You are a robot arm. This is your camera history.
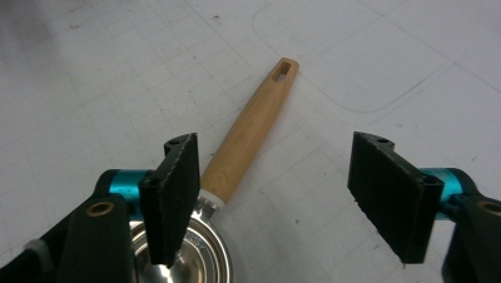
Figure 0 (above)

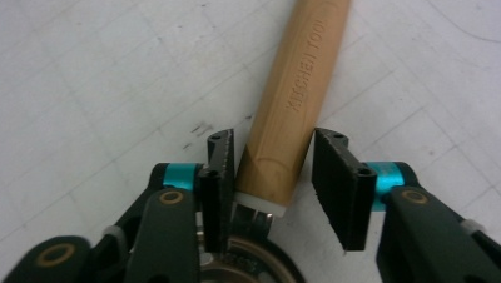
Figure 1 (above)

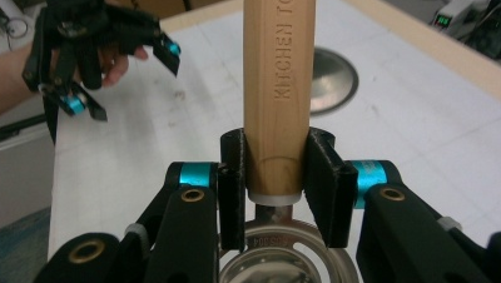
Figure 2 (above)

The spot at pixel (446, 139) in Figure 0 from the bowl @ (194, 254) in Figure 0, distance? That's roughly 6.7in.
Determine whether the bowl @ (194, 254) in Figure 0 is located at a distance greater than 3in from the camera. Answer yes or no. Yes
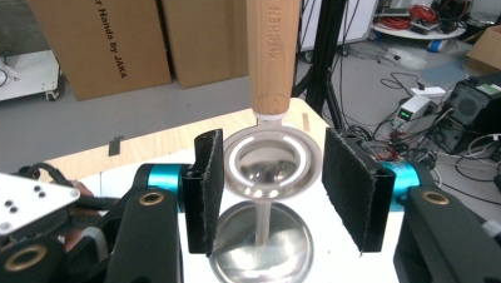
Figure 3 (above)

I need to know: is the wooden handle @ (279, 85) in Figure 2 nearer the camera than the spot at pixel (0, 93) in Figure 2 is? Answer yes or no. Yes
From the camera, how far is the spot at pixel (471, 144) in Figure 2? Somewhere near 11.1in.
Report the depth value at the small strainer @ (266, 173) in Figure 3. 6.6in.
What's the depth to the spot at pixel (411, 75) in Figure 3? Its depth is about 80.6in.
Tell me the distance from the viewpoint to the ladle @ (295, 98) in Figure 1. Somewhere near 3.5in.
